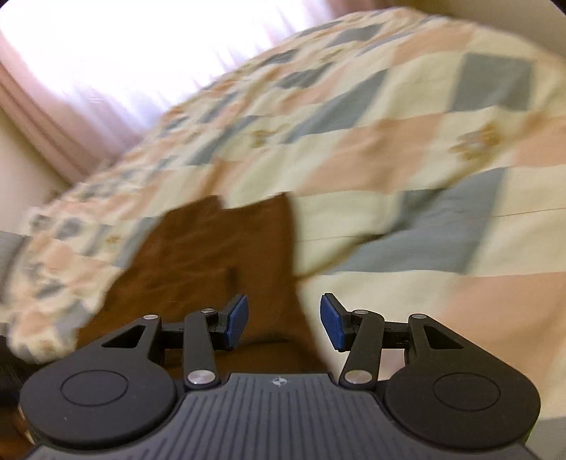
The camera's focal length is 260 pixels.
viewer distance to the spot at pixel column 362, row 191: 28 cm
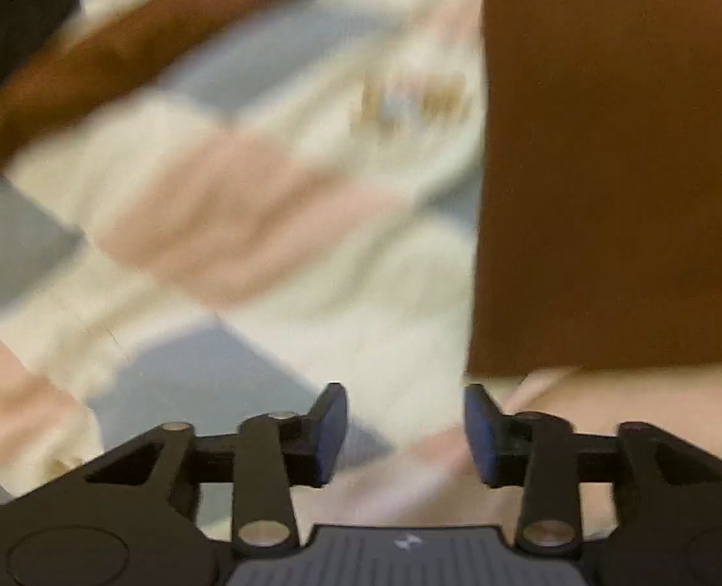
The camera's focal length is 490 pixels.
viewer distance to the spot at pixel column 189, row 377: 29 cm
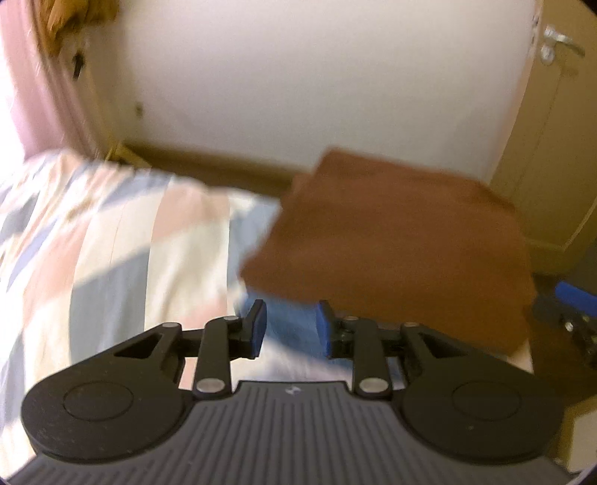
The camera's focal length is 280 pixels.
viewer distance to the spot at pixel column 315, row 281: 19 cm
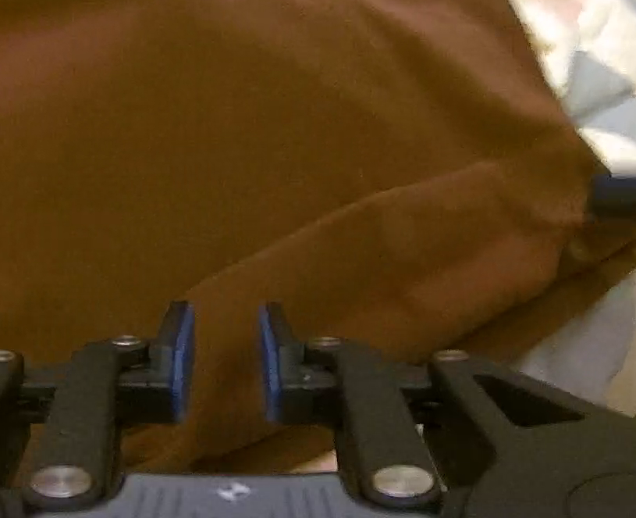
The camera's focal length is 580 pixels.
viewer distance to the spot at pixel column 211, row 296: 21 cm
